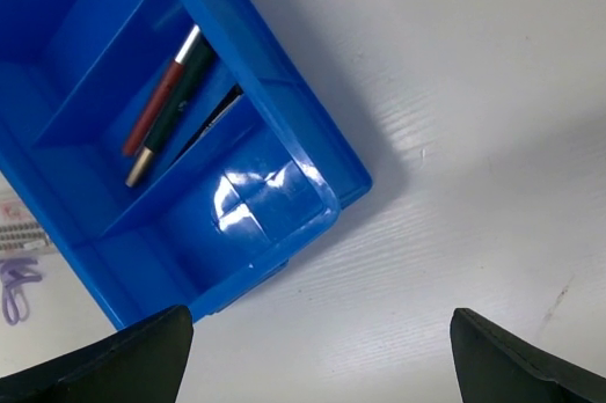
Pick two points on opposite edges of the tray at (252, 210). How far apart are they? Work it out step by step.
True size ≈ 20.8 cm
Edge pixels: (19, 195), (266, 24)
Size in the image = √((266 - 19)² + (195 - 24)²) = 300 px
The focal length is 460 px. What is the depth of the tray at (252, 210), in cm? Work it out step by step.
Depth = focal length · true size / size in the image = 460 · 20.8 / 300 = 31.9 cm
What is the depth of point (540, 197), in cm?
28.1
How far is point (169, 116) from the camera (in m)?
0.33
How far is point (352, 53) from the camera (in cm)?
29.3
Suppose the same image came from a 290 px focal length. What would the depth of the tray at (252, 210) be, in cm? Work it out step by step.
Depth = focal length · true size / size in the image = 290 · 20.8 / 300 = 20.1 cm
